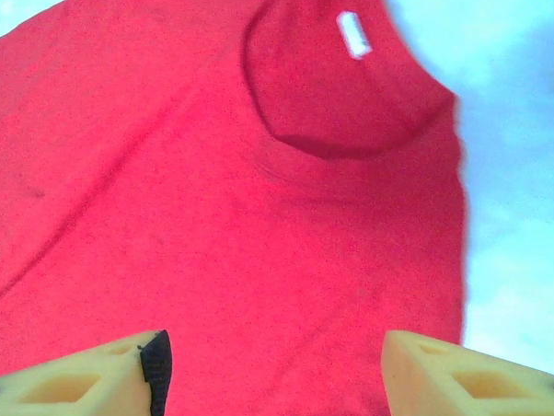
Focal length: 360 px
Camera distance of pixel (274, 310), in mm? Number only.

210

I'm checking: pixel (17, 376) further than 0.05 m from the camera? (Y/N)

Y

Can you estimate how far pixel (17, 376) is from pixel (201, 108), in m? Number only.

0.220

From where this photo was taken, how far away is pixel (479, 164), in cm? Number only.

19.2

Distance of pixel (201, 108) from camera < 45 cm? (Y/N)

Y

